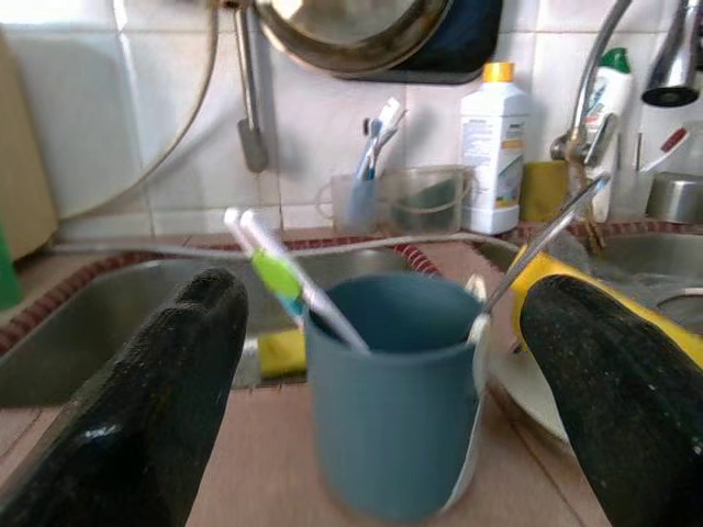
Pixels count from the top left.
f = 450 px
the mug at column 401, row 396 observed depth (meters): 0.17
the spot at column 108, row 163 camera distance (meters): 0.61
the mug at column 401, row 396 to the spot at column 682, row 167 dist (meters): 0.73
extra camera distance the spot at column 455, row 98 compared to the spot at column 24, row 443 (meters): 0.40
distance from camera to the spot at column 93, row 204 (meters): 0.62
estimated 3D distance, the spot at column 455, row 98 to the spot at column 331, row 359 (meters): 0.57
viewer distance to the spot at column 331, row 359 (meters): 0.18
